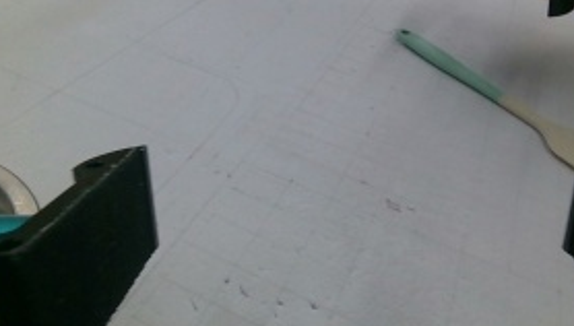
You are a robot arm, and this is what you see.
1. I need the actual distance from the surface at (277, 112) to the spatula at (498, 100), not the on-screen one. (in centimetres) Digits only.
16.3
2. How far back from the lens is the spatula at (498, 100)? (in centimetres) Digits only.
31.5
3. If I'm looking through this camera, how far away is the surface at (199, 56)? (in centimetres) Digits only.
32.3
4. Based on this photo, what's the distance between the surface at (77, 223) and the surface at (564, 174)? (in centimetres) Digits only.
28.6
